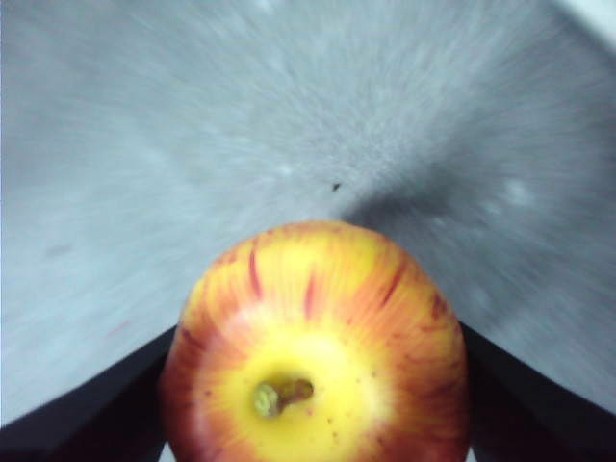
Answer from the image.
what's the real distance the apple seen at (313, 351) to the surface at (119, 277)
In centimetres, please. ~13.1 centimeters.
